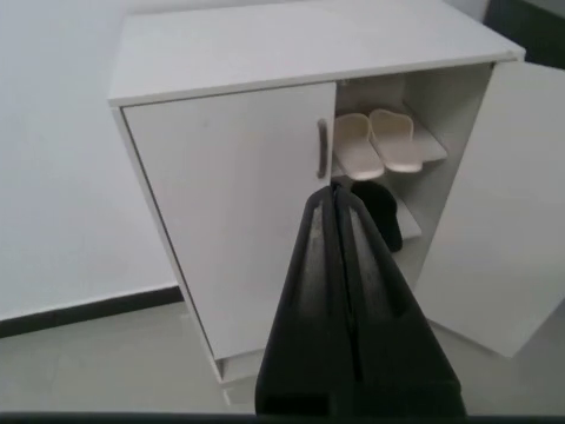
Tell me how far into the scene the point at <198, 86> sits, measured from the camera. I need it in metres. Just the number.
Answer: 0.451
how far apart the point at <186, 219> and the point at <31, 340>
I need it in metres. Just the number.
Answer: 0.886
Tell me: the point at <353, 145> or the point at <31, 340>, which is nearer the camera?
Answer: point at <353, 145>
